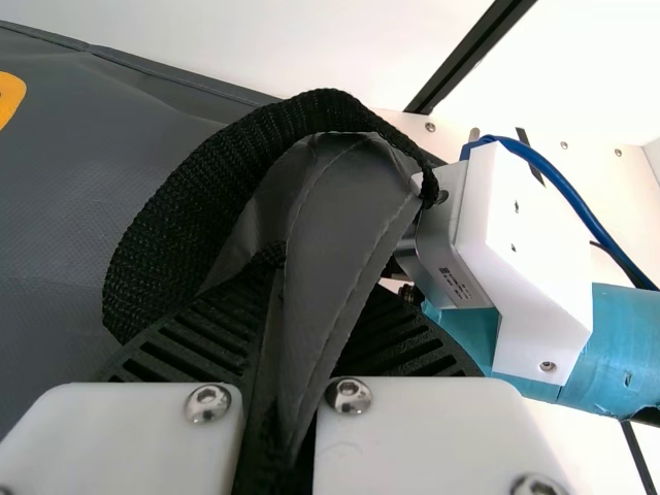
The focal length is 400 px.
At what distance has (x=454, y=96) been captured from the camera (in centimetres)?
47.5

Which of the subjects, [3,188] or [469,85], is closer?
[3,188]

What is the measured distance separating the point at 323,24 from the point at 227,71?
0.101 m

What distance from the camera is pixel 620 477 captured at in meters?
0.412

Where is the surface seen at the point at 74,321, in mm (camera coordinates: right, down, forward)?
(-183, 57, 285)

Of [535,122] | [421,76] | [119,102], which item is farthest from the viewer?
[535,122]

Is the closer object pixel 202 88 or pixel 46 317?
pixel 46 317

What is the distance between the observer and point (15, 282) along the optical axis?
0.276 m

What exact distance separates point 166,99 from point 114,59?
0.059m

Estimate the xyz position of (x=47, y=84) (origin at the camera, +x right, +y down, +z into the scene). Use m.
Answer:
(-0.235, -0.131, 0.331)

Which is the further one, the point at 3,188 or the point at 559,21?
the point at 559,21

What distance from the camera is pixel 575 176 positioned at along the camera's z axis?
22.59 inches

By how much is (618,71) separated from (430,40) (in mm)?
272

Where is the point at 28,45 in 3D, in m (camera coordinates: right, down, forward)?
(-0.256, -0.166, 0.338)

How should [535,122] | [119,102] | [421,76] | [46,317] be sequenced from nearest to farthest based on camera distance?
[46,317] < [119,102] < [421,76] < [535,122]

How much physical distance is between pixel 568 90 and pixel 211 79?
43.4 cm

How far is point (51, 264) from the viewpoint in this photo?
0.289 m

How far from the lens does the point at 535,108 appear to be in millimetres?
529

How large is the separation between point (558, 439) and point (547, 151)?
14.82 inches

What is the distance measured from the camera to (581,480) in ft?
1.297

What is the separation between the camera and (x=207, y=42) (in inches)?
13.91

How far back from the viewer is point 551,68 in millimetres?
463

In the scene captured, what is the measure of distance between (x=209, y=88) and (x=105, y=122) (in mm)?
104
